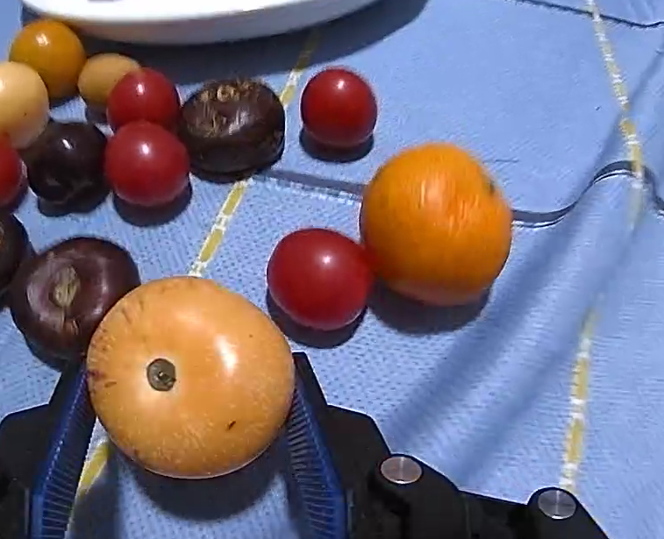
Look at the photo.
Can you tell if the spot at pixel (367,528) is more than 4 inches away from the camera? No
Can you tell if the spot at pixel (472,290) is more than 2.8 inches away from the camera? Yes
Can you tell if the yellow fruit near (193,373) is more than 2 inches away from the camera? Yes
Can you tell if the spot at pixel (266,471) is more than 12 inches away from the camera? No
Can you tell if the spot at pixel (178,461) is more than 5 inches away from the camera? No
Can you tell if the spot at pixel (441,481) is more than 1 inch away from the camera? Yes
